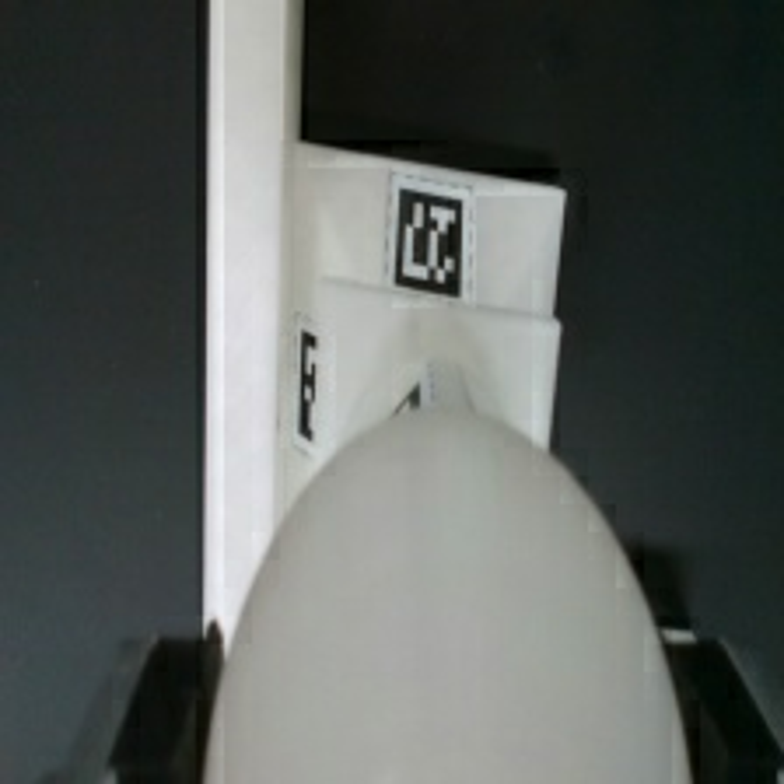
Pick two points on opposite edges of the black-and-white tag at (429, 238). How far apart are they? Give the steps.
True size ~ 2.6 cm
Endpoints: (386, 238), (470, 238)
Size in pixels = 470 - 386 = 84 px
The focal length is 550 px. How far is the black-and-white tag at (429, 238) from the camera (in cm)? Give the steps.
Depth = focal length * true size / size in pixels = 550 * 2.6 / 84 = 17.0 cm
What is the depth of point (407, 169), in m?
0.173
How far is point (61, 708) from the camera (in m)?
0.209
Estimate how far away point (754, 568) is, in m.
0.204
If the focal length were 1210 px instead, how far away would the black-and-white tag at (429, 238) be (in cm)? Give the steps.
Depth = focal length * true size / size in pixels = 1210 * 2.6 / 84 = 37.5 cm
